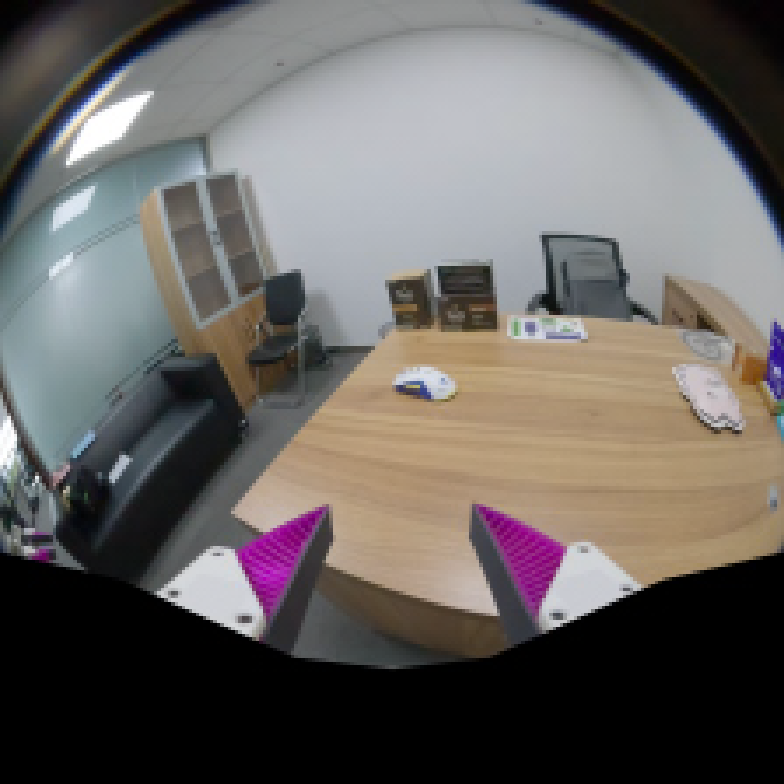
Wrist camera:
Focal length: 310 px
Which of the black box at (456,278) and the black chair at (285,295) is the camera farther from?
The black chair, by depth.

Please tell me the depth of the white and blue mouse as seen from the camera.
It's roughly 54.3 cm from the lens.

